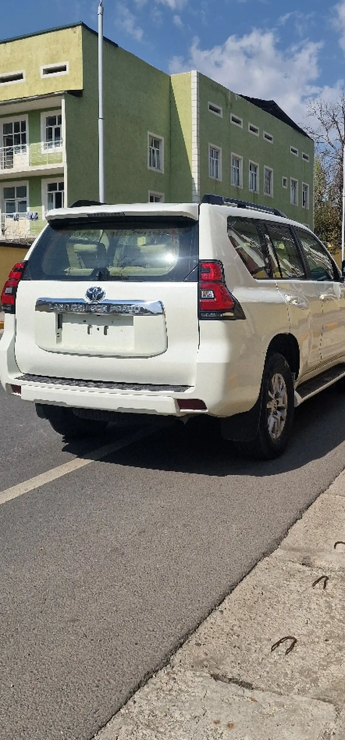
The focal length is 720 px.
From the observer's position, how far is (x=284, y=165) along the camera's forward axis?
45296mm

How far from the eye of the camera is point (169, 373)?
440 cm

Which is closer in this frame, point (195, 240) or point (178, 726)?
point (178, 726)

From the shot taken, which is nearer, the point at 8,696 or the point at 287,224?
the point at 8,696

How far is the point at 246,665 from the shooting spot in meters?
2.66

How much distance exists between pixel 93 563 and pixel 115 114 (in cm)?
2803

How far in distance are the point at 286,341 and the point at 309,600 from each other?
2.41m

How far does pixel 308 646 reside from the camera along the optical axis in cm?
276

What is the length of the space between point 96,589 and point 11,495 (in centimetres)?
138

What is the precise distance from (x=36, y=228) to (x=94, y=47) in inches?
295

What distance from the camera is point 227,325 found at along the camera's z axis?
170 inches

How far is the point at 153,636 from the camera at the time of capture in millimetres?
2848

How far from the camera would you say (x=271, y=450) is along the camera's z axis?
501 cm

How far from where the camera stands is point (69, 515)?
409 cm

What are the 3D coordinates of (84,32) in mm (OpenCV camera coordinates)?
(-3404, -13056, 26964)

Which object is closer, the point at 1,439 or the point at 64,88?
the point at 1,439

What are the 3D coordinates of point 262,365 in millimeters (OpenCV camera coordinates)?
(586, -30, 4692)

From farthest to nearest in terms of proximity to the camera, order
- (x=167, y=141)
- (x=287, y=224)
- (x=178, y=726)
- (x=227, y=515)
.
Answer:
(x=167, y=141) > (x=287, y=224) > (x=227, y=515) > (x=178, y=726)

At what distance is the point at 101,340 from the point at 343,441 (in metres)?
2.21

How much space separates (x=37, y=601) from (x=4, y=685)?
571 millimetres

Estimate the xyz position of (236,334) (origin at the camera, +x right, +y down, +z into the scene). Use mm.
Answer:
(394, -217, 4391)

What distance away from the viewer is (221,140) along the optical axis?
36083mm

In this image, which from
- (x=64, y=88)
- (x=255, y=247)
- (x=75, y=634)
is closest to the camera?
(x=75, y=634)
